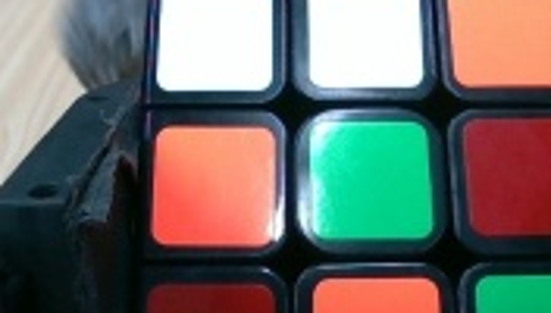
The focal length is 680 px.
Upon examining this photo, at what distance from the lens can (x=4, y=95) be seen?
340mm

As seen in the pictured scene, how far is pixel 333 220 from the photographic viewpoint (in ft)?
0.29

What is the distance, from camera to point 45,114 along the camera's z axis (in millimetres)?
323

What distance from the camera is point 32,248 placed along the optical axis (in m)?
0.07

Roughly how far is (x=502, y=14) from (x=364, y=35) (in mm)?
20

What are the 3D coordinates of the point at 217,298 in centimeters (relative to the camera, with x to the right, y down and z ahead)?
(-0.7, 1.8, 8.7)

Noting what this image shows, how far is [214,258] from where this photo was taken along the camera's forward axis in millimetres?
88

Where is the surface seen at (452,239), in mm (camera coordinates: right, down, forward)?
(23, 11, 87)

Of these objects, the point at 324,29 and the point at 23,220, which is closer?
the point at 23,220

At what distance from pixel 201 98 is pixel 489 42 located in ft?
0.14

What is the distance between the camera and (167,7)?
99mm

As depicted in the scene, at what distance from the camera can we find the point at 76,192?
0.08 metres

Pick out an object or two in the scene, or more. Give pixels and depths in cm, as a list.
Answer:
- puzzle cube [367,201]: 9.0 cm

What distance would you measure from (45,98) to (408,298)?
0.28 metres

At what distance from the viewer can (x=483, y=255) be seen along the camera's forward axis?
0.282 ft
